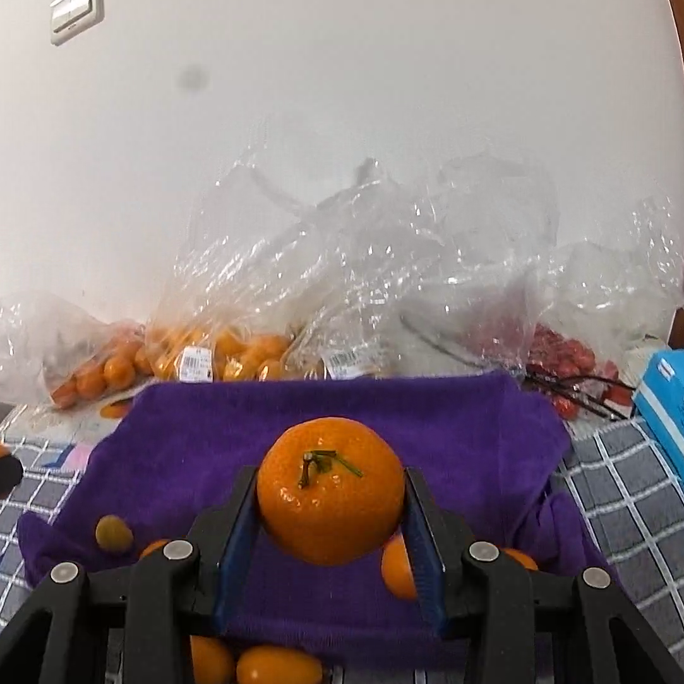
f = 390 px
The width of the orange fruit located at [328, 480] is 4.0 cm.
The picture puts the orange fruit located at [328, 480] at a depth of 9.7 cm.
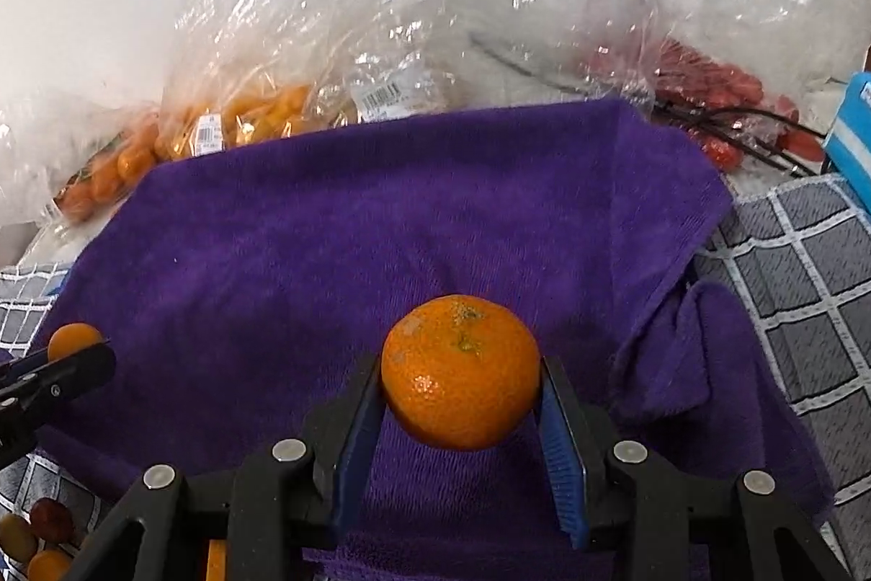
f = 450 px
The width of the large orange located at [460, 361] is 3.8 cm.
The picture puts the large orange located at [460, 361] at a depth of 10.0 cm.
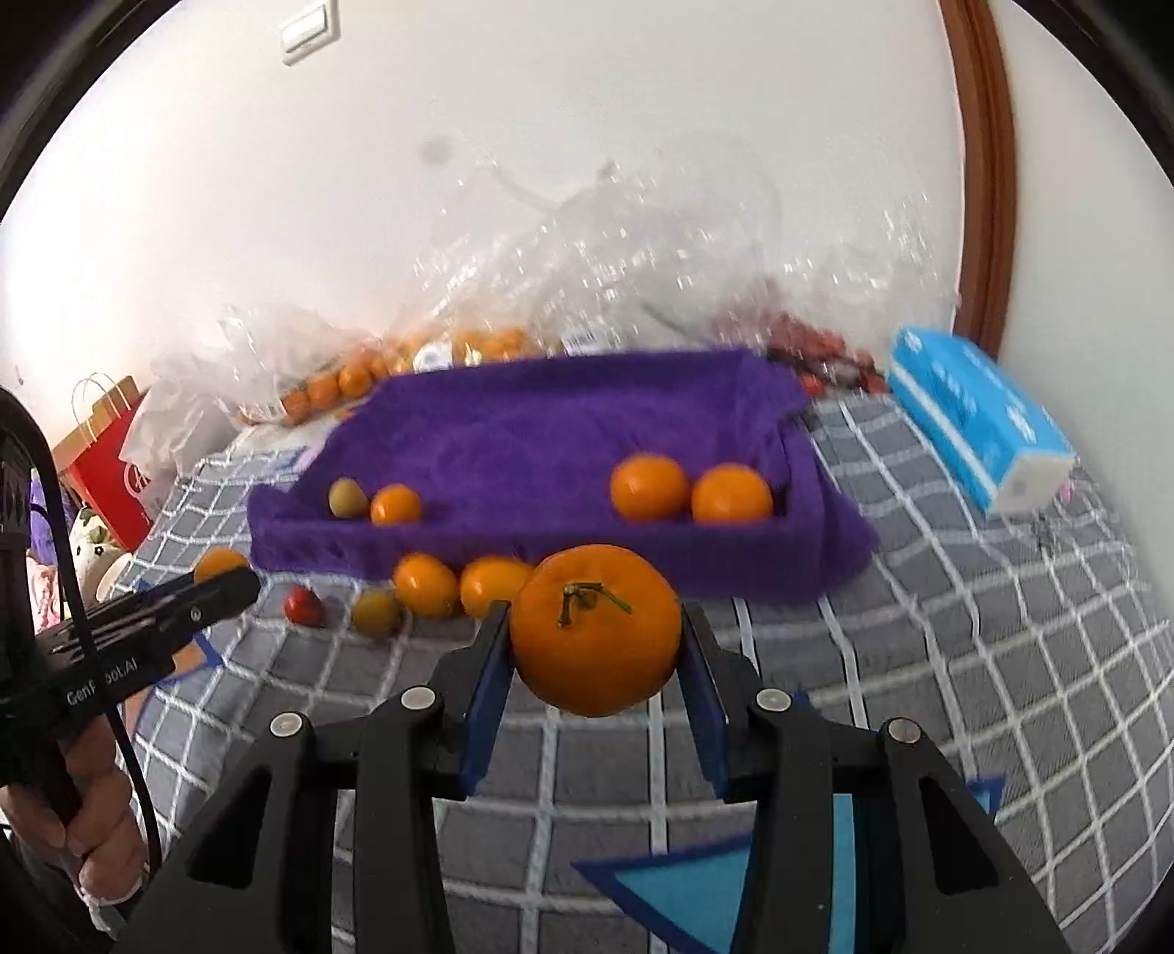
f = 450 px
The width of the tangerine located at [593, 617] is 4.0 cm.
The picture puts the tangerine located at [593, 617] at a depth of 9.7 cm.
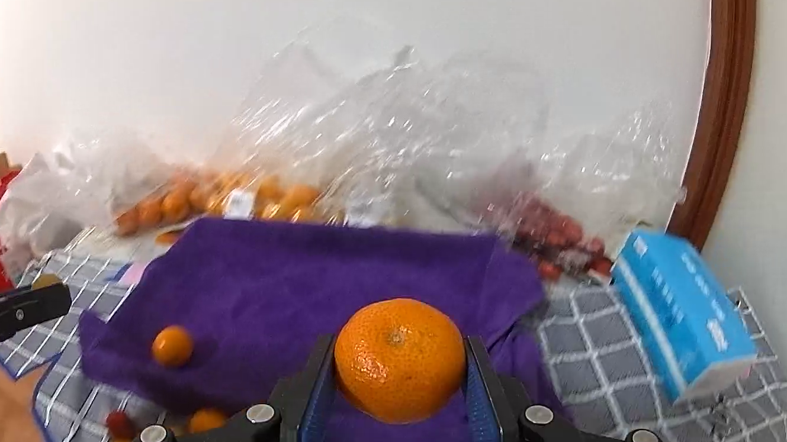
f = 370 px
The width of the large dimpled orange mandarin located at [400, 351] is 3.8 cm.
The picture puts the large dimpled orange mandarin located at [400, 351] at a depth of 9.9 cm.
